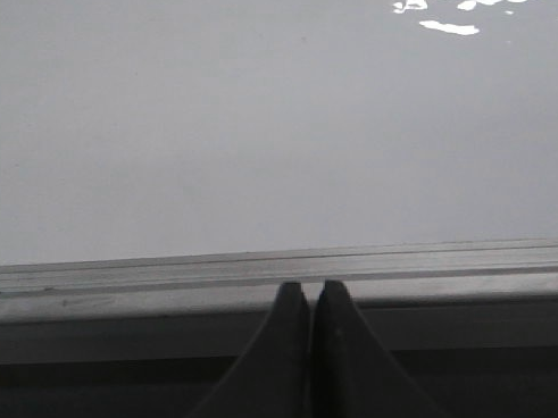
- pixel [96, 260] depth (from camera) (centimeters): 20.8
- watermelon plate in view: No.
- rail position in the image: [401, 260]
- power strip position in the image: Not in this picture.
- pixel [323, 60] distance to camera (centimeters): 21.1
